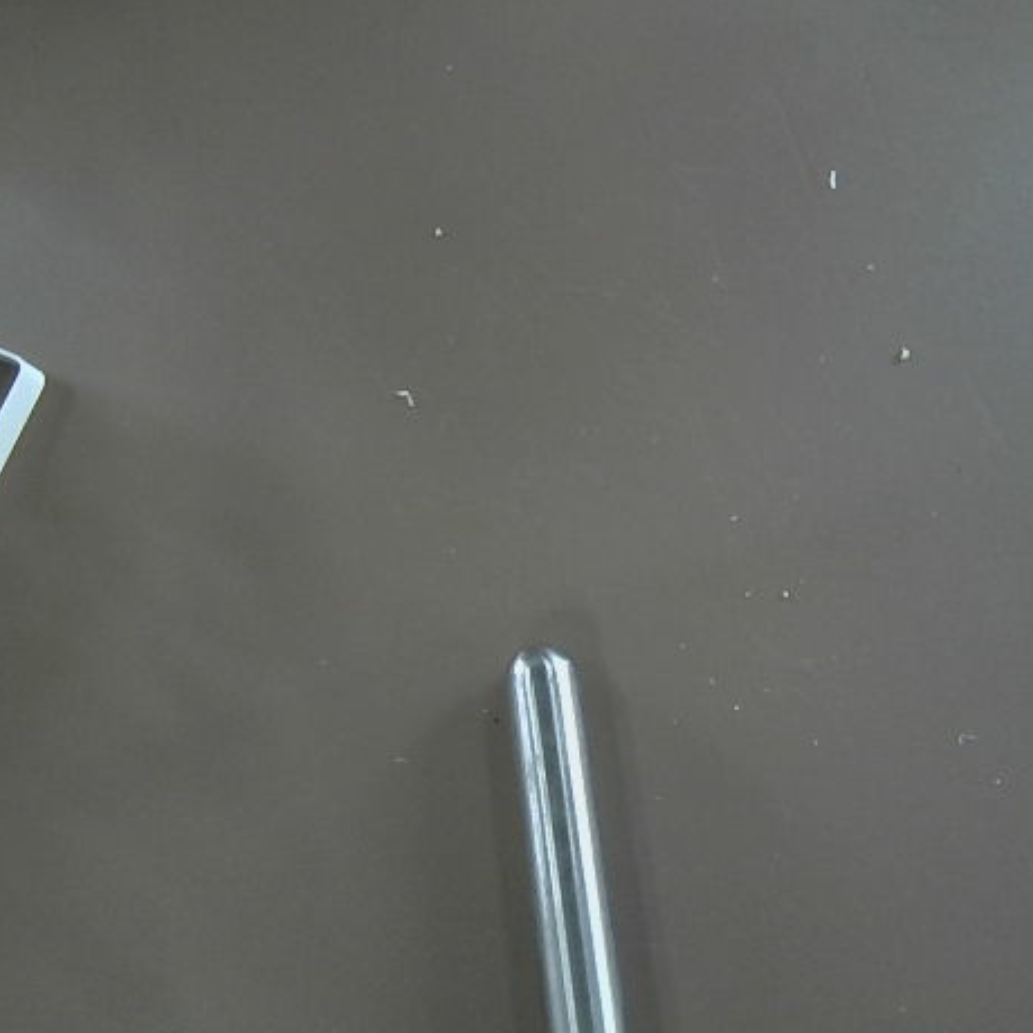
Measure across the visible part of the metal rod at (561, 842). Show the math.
True span: about 2.1 cm
Edge pixels: (531, 846), (596, 838)
Span in the image = sqrt((596 - 531)^2 + (846 - 838)^2) = 65 px
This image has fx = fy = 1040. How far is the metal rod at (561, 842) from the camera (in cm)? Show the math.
Distance from the camera = focal length * true span / span in the image = 1040 * 2.1 / 65 = 33.6 cm
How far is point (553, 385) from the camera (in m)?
0.37
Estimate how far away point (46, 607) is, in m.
0.35
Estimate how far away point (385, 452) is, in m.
0.36
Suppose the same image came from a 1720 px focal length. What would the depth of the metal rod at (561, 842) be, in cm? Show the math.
Distance from the camera = focal length * true span / span in the image = 1720 * 2.1 / 65 = 55.6 cm
